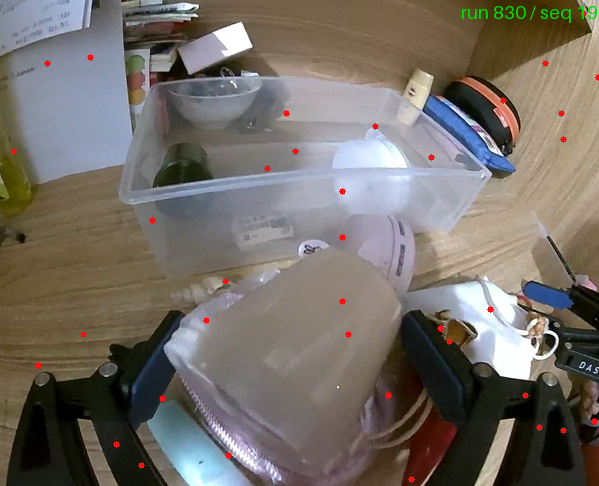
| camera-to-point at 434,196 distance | 18 cm |
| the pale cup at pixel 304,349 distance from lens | 8 cm |
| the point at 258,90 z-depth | 23 cm |
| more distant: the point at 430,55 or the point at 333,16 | the point at 430,55 |
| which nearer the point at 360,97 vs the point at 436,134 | the point at 436,134 |
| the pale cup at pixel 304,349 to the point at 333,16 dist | 39 cm |
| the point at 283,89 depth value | 24 cm |
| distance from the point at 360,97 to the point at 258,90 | 11 cm |
